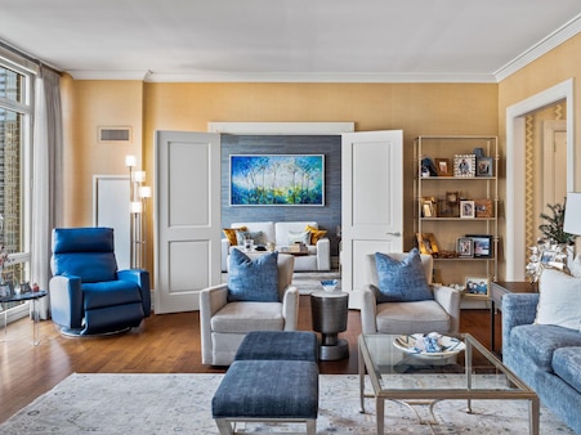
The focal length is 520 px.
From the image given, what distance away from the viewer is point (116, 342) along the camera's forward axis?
4.79 m

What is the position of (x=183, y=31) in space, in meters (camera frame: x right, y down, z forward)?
(-0.95, -1.67, 4.63)

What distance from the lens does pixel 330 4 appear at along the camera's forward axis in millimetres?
3923

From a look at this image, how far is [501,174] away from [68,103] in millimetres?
5161

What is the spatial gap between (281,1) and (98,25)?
66.6 inches

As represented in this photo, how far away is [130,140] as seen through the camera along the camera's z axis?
20.2ft

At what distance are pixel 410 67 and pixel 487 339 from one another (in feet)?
10.1

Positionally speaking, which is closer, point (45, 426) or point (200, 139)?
point (45, 426)

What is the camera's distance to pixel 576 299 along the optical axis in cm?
316

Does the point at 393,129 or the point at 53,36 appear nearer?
the point at 53,36

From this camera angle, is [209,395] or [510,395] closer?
[510,395]

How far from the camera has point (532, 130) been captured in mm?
5678

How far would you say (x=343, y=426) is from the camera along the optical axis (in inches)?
115

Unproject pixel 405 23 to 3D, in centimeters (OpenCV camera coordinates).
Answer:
(98, -166, 433)

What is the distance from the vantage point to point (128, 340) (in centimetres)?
488

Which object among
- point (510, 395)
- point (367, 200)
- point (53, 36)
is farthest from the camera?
point (367, 200)

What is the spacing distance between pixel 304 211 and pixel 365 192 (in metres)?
3.80

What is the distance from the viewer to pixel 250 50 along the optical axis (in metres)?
5.21

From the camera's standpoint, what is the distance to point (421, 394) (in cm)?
222

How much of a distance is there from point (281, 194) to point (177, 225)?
12.9ft

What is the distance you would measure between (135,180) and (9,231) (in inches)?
53.3

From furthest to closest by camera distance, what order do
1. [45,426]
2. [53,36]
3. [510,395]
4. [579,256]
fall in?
[53,36], [579,256], [45,426], [510,395]

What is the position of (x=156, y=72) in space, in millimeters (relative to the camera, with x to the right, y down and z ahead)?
(-1582, -1722, 6166)
